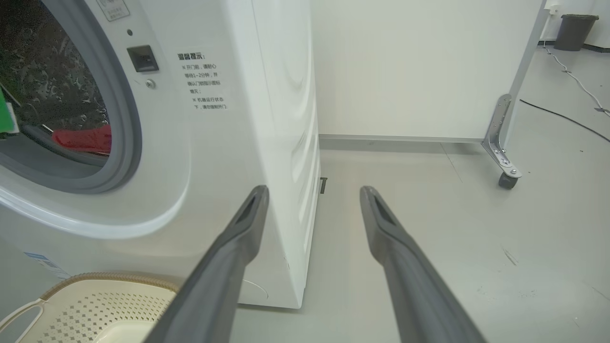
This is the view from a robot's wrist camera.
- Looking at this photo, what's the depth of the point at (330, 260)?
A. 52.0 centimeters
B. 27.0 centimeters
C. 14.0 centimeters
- A. 52.0 centimeters
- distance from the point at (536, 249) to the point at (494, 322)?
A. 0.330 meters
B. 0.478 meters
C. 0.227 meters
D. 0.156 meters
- C. 0.227 meters
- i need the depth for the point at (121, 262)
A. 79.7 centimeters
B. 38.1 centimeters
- B. 38.1 centimeters
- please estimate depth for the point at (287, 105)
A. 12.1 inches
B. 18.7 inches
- A. 12.1 inches
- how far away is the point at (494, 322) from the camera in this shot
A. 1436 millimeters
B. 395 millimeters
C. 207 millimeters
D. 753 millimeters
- B. 395 millimeters
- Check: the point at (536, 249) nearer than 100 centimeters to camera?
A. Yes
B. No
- A. Yes
